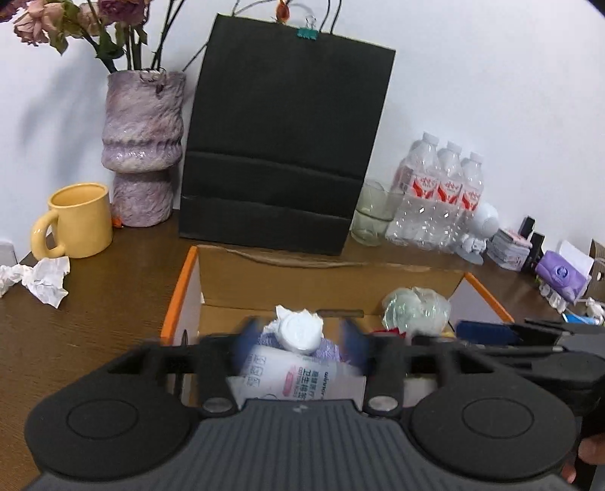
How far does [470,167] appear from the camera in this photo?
19.08 inches

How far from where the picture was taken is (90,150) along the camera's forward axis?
0.405 m

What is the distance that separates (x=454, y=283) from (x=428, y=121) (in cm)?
32.6

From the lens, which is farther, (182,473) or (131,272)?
(131,272)

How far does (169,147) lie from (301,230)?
232 millimetres

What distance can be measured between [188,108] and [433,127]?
1.467 feet

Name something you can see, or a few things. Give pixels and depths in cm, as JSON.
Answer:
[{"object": "white cotton pack", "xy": [287, 378], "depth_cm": 15.0}, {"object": "table", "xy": [95, 321], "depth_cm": 22.2}, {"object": "cardboard box", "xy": [242, 281], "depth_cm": 27.6}, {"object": "black paper bag", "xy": [283, 142], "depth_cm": 35.6}, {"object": "yellow mug", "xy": [77, 221], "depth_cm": 26.9}]

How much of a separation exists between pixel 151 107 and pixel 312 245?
1.023 ft

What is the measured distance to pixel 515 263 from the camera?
56.9cm

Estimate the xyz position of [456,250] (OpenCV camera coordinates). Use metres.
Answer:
(0.355, -0.006, 0.574)

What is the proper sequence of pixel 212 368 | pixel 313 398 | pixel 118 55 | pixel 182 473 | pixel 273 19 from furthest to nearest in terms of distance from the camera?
pixel 273 19 → pixel 118 55 → pixel 313 398 → pixel 212 368 → pixel 182 473

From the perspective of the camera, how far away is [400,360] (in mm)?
81

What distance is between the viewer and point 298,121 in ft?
1.132

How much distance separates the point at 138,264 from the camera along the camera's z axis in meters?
0.317

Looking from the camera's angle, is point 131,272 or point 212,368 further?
point 131,272

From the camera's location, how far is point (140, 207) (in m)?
0.376

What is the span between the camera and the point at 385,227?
499mm

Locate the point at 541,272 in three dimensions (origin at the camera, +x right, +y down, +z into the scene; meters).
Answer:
(0.565, 0.044, 0.483)
